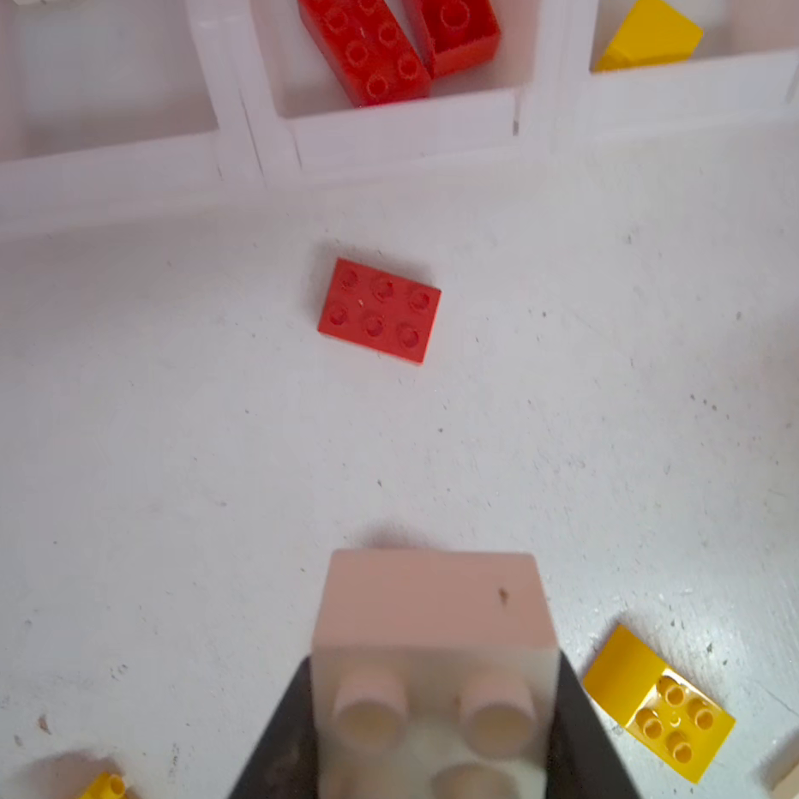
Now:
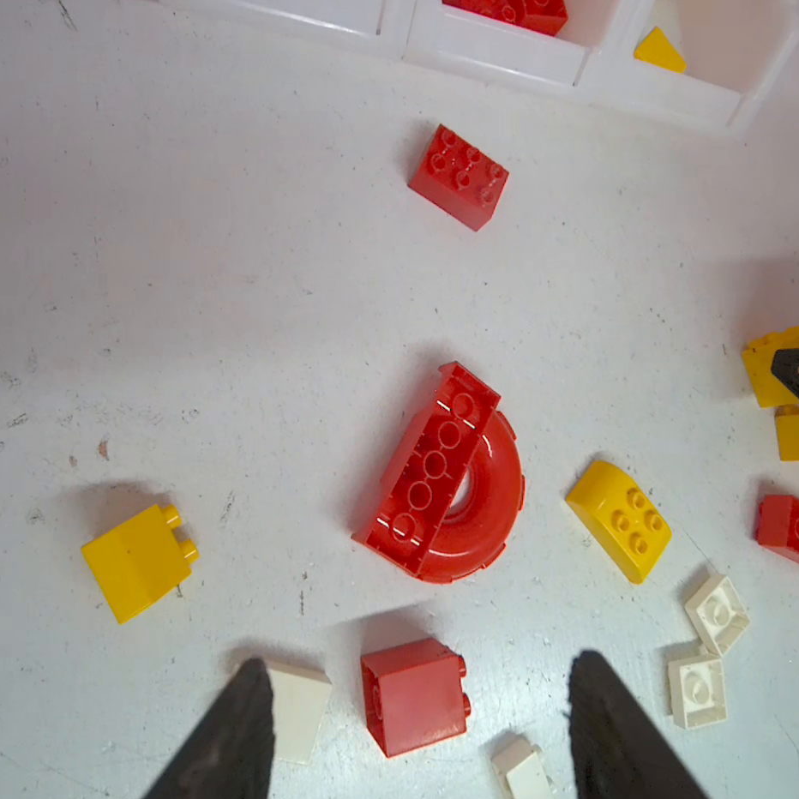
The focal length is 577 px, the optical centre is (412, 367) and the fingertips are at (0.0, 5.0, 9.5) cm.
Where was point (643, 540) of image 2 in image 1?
[685, 745]
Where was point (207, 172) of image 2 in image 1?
[90, 397]
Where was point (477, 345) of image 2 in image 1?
[439, 513]
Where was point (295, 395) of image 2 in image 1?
[225, 626]
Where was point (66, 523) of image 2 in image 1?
out of view
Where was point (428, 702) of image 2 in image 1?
out of view
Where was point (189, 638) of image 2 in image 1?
out of view
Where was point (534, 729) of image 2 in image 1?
out of view
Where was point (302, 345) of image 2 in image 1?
[224, 567]
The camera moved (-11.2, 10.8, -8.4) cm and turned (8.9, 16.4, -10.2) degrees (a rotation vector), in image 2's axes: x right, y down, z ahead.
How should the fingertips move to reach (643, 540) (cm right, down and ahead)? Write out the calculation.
In image 1: (685, 745)
Lens distortion: small
Corrected for the turn = (685, 745) rotated by (-8.9, -16.4, 10.2) degrees = (444, 883)
Disparity in y = 883 - 540 = 343 px
Pixels from centre = 883 - 367 = 516 px
Depth = (focal length * move down - pixels from centre * move ahead) / disparity = (577 * 10.8 - 516 * (-8.4)) / 343 = (6231.6 - (-4334.4)) / 343 = 10566 / 343 = 30.8 cm
Right of the camera: about 12.4 cm
Down from the camera: about 8.7 cm
From the fingertips = (right, down, depth) - fingertips = (12.4, 8.7, 30.8) - (0.0, 5.0, 9.5) = (12.4, 3.7, 21.3) cm
Would the fingertips close on that exact spot? no
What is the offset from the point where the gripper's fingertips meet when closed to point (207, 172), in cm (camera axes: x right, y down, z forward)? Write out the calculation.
In image 1: (90, 397)
Lens distortion: small
Corrected for the turn = (90, 397) rotated by (-8.9, -16.4, 10.2) degrees = (-193, 417)
Disparity in x = -193 - 207 = -400 px
Pixels from centre = -193 - 412 = -605 px
Depth = (focal length * move right - pixels from centre * move ahead) / disparity = (577 * (-11.2) - (-605) * (-8.4)) / (-400) = (-6462.4 - 5082) / (-400) = -11544.4 / (-400) = 28.9 cm
Right of the camera: about -10.2 cm
Down from the camera: about -9.1 cm
From the fingertips = (right, down, depth) - fingertips = (-10.2, -9.1, 28.9) - (0.0, 5.0, 9.5) = (-10.2, -14.1, 19.4) cm
Would the fingertips close on that exact spot? no
